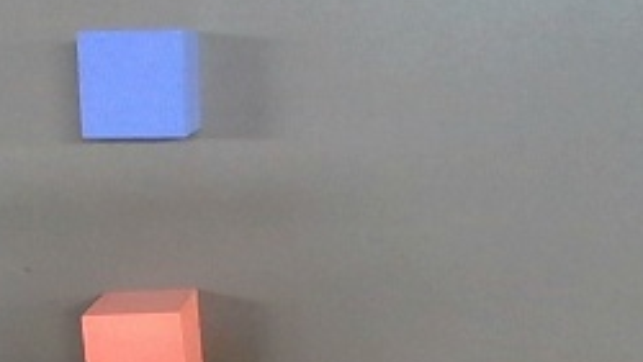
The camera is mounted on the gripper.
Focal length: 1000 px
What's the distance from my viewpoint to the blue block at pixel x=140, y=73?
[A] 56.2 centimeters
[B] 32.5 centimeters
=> A
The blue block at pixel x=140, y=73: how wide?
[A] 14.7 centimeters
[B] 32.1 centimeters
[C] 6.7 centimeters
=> C
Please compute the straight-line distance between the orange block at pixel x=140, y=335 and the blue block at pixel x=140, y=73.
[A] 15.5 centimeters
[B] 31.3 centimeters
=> A
